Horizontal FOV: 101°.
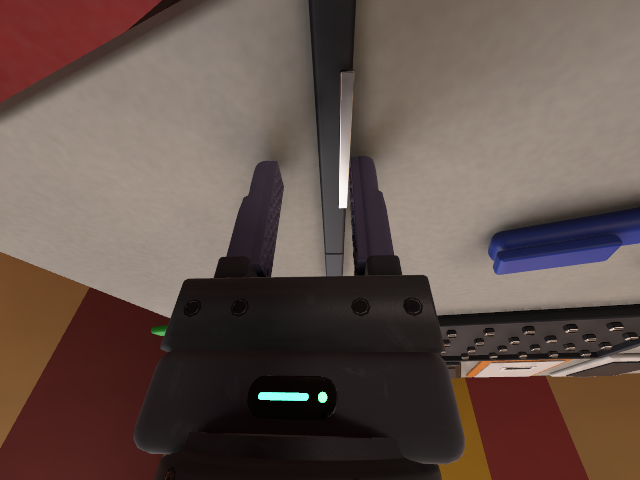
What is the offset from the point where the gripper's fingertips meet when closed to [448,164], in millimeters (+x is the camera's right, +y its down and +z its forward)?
(66, -5, 4)

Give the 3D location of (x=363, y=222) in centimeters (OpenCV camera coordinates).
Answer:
(1.6, -0.6, 9.6)

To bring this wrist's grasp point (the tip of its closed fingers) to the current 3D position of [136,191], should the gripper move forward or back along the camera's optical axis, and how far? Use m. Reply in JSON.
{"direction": "forward", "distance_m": 0.023}

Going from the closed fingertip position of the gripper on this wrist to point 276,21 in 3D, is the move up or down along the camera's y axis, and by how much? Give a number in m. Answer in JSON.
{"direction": "up", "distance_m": 0.038}

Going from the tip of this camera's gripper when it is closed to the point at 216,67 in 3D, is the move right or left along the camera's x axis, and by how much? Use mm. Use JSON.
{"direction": "left", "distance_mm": 36}

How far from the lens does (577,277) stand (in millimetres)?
226

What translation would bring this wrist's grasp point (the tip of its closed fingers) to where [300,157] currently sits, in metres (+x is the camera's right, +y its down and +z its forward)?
(-0.007, -0.008, 0.002)

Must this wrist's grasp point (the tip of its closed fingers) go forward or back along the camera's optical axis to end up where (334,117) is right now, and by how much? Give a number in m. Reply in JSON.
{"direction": "back", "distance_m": 0.022}

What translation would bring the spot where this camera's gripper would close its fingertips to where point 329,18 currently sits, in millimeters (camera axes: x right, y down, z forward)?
(5, -34, -47)

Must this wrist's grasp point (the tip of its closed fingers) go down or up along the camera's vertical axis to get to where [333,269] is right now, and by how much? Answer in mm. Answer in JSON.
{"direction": "down", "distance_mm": 56}

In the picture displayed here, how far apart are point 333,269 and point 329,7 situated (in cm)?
16.0

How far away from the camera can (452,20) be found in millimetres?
83

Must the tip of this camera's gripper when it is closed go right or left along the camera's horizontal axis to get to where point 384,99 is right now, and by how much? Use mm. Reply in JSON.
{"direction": "right", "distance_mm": 28}

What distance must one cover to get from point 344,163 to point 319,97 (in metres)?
0.031

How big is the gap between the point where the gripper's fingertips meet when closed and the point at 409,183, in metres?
0.052

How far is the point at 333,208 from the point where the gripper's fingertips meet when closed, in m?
0.029

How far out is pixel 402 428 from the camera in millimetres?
51

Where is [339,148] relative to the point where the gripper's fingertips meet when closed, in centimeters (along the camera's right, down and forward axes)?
(1.1, -0.7, -1.2)

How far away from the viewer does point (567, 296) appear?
26.0 centimetres
